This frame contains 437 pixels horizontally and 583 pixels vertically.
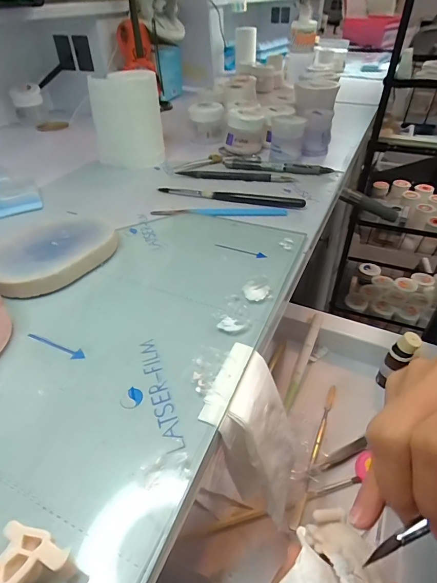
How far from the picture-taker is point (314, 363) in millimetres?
429

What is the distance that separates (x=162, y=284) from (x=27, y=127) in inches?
22.11

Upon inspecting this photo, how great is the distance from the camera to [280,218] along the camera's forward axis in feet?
1.17

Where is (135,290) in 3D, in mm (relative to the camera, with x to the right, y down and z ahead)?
(-64, -1, 276)

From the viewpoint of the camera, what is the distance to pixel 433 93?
0.56 m

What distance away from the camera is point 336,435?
0.36 metres

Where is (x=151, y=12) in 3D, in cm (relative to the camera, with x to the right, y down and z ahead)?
(-11.9, -49.8, 64.0)

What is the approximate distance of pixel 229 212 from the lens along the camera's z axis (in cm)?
36.8

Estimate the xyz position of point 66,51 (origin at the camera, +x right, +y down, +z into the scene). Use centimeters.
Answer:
(-27.7, -43.9, 65.6)

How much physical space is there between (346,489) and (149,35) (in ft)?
2.52

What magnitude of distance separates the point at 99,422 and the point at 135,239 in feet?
0.60

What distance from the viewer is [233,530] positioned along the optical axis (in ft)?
0.99

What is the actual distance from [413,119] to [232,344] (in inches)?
24.56

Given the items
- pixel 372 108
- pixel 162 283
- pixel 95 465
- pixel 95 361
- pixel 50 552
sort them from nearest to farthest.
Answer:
pixel 50 552 < pixel 95 465 < pixel 95 361 < pixel 162 283 < pixel 372 108

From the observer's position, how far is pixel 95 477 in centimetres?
17.1

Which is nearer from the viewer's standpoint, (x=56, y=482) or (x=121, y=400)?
(x=56, y=482)

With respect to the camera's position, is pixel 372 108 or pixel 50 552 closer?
pixel 50 552

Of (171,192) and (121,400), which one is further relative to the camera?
(171,192)

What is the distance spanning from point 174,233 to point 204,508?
246mm

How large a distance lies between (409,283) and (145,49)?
80.1 cm

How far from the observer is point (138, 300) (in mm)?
268

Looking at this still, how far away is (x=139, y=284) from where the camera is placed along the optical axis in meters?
0.28

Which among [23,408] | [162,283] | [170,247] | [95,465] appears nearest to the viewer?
[95,465]
